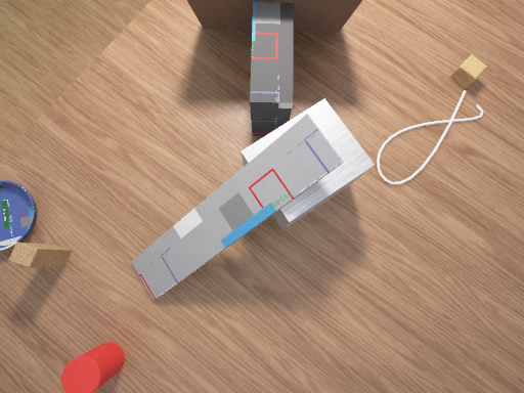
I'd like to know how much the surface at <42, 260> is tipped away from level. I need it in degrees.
90 degrees
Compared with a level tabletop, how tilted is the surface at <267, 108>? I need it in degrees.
90 degrees
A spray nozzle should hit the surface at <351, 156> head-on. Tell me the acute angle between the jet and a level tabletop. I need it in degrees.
90 degrees
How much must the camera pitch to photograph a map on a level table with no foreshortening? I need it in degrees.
11 degrees
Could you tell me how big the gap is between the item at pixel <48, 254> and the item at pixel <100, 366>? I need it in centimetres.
9 centimetres
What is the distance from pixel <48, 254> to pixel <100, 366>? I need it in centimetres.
12 centimetres
